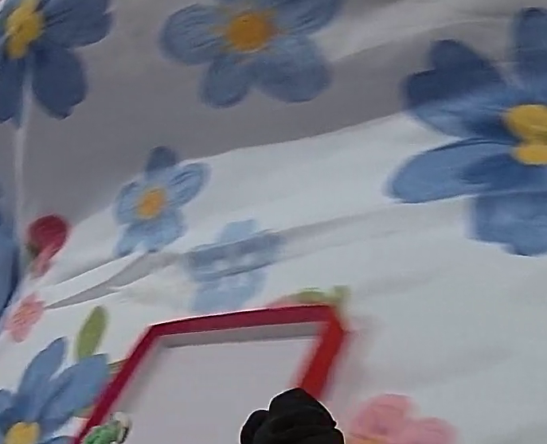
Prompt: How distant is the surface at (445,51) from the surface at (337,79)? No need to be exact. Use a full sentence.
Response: The segment joining the surface at (337,79) and the surface at (445,51) has a length of 0.10 meters.

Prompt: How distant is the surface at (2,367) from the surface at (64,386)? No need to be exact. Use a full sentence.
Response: The segment joining the surface at (64,386) and the surface at (2,367) has a length of 0.18 meters.

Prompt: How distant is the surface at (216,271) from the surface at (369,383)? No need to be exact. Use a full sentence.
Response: The segment joining the surface at (369,383) and the surface at (216,271) has a length of 0.23 meters.

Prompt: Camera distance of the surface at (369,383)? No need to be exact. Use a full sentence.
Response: Measured from the camera, the surface at (369,383) is 0.27 meters away.

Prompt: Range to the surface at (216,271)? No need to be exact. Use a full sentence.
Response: From the look of it, the surface at (216,271) is 0.47 meters from the camera.

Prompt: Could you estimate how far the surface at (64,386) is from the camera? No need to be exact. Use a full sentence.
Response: The distance between the lens and the surface at (64,386) is 0.46 meters.

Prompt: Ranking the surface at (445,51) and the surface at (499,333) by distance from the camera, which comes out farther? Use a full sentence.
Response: Comparing how far the surface at (445,51) and the surface at (499,333) are from the camera, the farther is the surface at (445,51).

